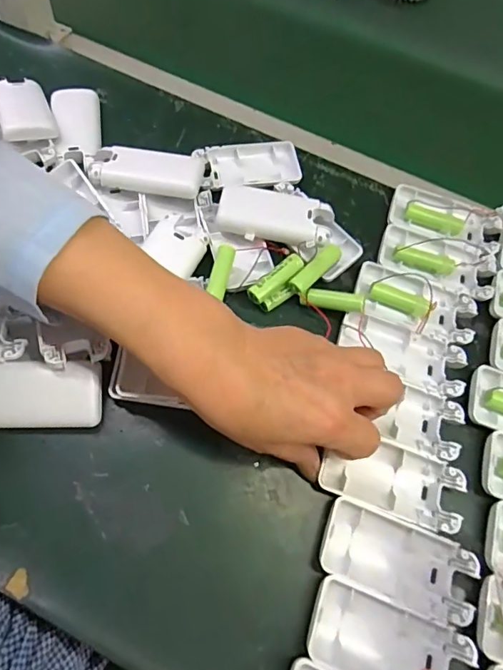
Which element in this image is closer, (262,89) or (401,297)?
(401,297)

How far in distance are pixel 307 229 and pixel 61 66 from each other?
0.301 m

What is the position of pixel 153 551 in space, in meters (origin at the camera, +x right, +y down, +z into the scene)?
(-0.064, 0.137, 0.330)

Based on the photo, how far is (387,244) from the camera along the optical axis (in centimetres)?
42.5

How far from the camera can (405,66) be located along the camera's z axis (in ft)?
1.895

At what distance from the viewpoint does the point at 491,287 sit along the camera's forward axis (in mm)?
411

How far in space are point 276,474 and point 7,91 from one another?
40.8 centimetres

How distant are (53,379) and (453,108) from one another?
0.554 metres

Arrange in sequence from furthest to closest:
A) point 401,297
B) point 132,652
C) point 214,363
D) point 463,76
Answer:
point 463,76
point 401,297
point 132,652
point 214,363

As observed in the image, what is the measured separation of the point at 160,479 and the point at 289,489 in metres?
0.088

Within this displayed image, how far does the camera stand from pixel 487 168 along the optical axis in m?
0.593

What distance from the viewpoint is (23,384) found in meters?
0.327

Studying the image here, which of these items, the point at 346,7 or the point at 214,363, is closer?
the point at 214,363

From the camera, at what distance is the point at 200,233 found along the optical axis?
0.381 meters

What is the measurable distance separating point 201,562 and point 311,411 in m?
0.130

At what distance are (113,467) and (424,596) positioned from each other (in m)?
0.216

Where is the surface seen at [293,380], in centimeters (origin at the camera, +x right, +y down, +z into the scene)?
(2.4, 2.5, 28.7)

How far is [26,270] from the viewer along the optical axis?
0.834ft

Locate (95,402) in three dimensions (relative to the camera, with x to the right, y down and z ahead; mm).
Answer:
(-106, 44, 334)

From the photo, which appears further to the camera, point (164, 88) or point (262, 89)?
point (262, 89)

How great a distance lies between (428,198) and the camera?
437mm

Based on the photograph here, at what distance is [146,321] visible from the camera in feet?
0.861

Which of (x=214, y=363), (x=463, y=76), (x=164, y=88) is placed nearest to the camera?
(x=214, y=363)
